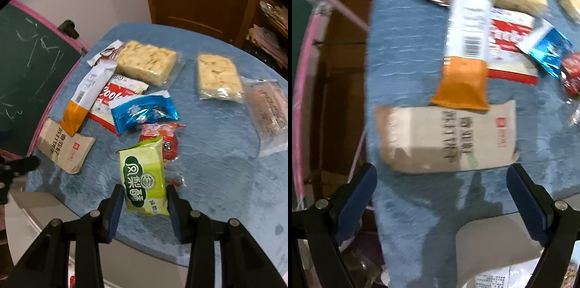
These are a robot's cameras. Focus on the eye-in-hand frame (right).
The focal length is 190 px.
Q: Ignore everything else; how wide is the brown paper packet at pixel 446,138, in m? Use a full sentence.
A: The brown paper packet at pixel 446,138 is approximately 0.057 metres in width.
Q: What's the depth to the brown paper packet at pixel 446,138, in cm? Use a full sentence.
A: The brown paper packet at pixel 446,138 is at a depth of 16.0 centimetres.
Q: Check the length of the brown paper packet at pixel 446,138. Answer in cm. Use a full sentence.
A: In the real world, the longest dimension of the brown paper packet at pixel 446,138 is about 12.6 centimetres.
